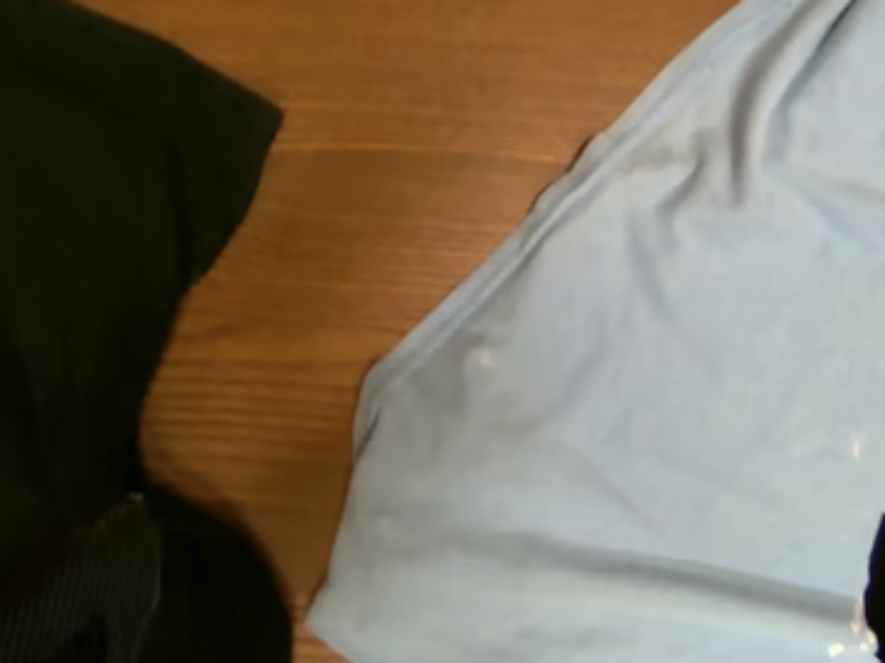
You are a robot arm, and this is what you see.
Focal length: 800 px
### need to line the fingers up with the black garment at column 40, row 154, which way, left or right?
[A] left
[B] right
A

### how far ahead along the gripper direction is the black garment at column 40, row 154
[A] 67mm
[B] 279mm
[C] 137mm
[D] 33mm
B

